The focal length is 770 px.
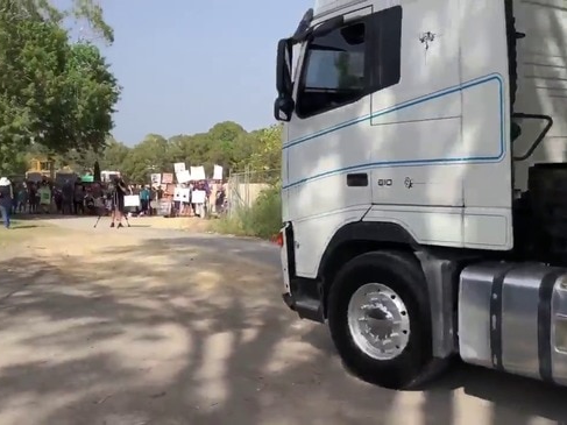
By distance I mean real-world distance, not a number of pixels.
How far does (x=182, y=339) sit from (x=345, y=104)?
301cm

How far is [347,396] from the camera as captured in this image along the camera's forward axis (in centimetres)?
580

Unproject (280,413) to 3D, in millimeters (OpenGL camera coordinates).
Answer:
(-25, -1404, -5375)

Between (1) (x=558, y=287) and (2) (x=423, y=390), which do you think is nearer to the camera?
(1) (x=558, y=287)

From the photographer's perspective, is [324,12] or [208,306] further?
[208,306]

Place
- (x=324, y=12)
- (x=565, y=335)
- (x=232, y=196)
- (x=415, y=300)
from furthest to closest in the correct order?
(x=232, y=196) → (x=324, y=12) → (x=415, y=300) → (x=565, y=335)

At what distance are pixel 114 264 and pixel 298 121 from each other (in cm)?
819

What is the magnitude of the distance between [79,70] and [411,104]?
1308 inches

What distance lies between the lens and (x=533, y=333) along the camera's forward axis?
485cm

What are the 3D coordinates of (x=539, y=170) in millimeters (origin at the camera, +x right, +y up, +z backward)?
(1854, 303, -5617)

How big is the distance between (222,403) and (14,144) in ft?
85.3

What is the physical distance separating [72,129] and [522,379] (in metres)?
32.7

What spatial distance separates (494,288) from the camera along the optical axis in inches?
202

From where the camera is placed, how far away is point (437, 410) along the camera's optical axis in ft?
18.1

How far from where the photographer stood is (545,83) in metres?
5.71

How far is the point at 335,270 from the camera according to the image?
6.53 m

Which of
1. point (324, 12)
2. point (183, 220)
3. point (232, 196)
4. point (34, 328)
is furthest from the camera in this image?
point (183, 220)

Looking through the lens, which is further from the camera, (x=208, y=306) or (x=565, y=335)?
(x=208, y=306)

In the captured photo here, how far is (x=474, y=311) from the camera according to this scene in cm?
524

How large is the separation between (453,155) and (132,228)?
1954cm

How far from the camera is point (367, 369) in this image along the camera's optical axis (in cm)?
607

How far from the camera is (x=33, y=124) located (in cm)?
3082

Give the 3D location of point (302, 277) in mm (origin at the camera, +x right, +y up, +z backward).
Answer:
(166, -581, -6879)
